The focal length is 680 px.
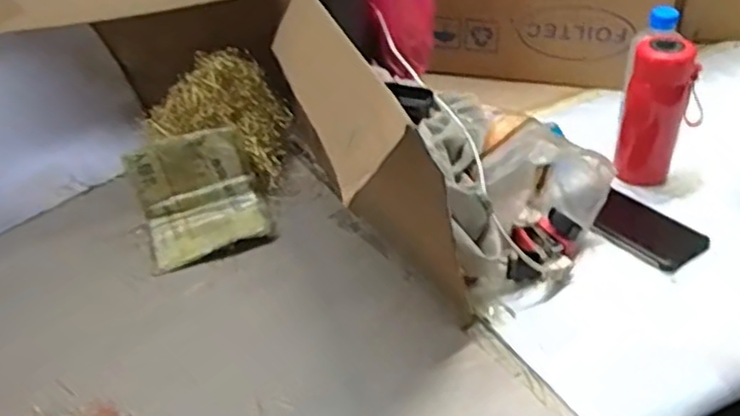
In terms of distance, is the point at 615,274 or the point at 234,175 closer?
the point at 615,274

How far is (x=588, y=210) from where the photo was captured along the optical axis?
2.540 feet

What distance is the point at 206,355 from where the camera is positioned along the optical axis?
67.0 cm

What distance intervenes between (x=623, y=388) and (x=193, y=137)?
0.56 meters

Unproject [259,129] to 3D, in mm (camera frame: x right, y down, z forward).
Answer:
(-146, -104, 904)

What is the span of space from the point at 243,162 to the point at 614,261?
464 mm

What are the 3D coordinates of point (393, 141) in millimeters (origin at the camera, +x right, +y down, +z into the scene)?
(18, -50, 516)

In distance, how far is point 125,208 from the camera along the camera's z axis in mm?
909

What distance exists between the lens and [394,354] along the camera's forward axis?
659 millimetres

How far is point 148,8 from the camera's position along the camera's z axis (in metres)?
0.87

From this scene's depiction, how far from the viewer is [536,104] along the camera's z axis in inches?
41.95

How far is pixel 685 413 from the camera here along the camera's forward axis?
0.59 meters

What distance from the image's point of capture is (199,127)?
2.899ft

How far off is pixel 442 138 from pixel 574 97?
1.407ft

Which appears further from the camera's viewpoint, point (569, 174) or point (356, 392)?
point (569, 174)

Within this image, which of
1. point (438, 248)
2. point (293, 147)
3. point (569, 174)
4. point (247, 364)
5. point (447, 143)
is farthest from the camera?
point (293, 147)

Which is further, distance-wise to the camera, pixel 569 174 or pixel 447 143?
pixel 569 174

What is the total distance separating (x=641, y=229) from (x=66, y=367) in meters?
0.65

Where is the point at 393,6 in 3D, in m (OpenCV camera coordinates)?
(0.030, -0.255, 0.860)

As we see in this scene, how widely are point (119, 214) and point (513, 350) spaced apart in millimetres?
546

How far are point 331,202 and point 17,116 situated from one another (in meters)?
0.50

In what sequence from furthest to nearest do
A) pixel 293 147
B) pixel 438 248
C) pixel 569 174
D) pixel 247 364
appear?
pixel 293 147, pixel 569 174, pixel 247 364, pixel 438 248

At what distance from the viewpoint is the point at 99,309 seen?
29.69 inches
